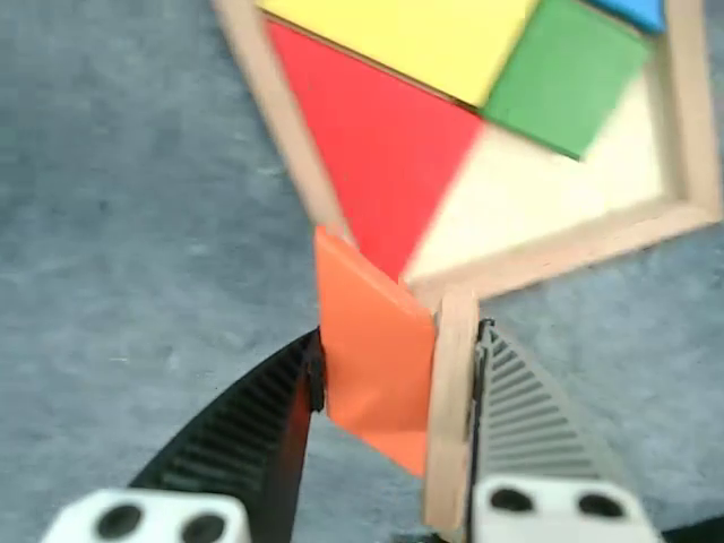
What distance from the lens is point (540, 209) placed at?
16.6 centimetres

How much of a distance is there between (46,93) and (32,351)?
3.82 inches

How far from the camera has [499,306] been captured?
183mm

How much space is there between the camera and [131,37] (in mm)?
150

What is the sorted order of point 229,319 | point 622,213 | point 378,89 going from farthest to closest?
point 229,319 > point 622,213 > point 378,89

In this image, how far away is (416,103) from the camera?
146mm

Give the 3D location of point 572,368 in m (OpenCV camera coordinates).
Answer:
(0.080, 0.036, 0.193)

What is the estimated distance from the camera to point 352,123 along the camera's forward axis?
5.86 inches

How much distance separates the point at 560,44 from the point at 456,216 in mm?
57

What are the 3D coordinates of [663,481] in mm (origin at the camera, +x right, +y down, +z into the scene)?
(127, 88, 215)

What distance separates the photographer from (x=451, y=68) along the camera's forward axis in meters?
0.142

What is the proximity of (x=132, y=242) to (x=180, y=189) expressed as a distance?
0.088ft

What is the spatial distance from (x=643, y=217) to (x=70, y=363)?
210 millimetres

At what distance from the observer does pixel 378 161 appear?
0.153m

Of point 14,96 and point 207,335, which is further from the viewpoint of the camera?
point 207,335

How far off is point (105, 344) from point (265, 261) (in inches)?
2.80

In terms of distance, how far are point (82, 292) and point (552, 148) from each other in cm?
16.6

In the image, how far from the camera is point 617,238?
163 mm

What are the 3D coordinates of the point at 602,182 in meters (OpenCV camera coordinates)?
(0.076, -0.028, 0.162)

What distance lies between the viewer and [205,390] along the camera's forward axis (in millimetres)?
202

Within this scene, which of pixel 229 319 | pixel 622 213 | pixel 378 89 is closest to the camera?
pixel 378 89

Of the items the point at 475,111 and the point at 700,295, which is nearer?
the point at 475,111
